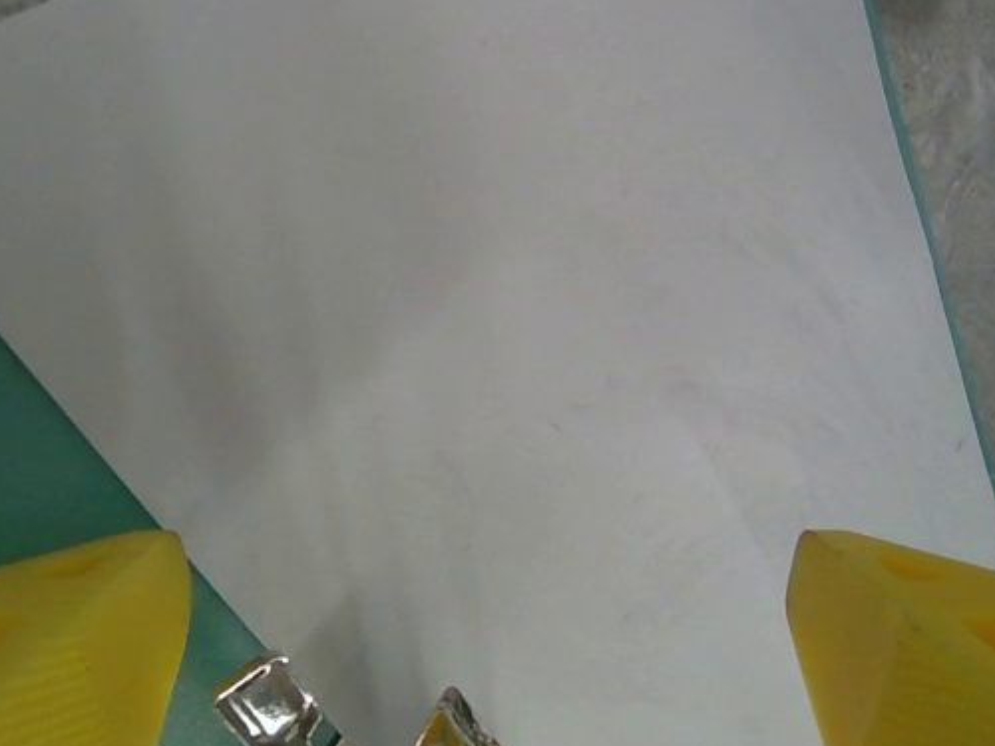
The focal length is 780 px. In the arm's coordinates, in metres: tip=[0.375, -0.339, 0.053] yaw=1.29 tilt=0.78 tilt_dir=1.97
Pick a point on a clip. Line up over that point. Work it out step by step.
Clip: at (279, 709)
Spot straight below the gripper: (360, 515)
Offset right in the image ≈ -0.013 m
Offset up in the image ≈ -0.026 m
Image right, in the arm's axes = (cos(yaw), sin(yaw)) = (cos(1.29), sin(1.29)) = (0.277, 0.961)
Image up, in the arm's axes = (-sin(yaw), cos(yaw)) = (-0.961, 0.277)
Move = offset right × image right + offset up × image up = -0.013 × (0.277, 0.961) + (-0.026) × (-0.961, 0.277) = (0.021, -0.020) m
New position = tip + move = (0.375, -0.339) + (0.021, -0.020) = (0.396, -0.359) m
Length of the move = √(0.021² + (-0.020)²) = 0.029 m
Lined up to begin with (within 0.02 m)? 0.029 ≥ 0.02, so no
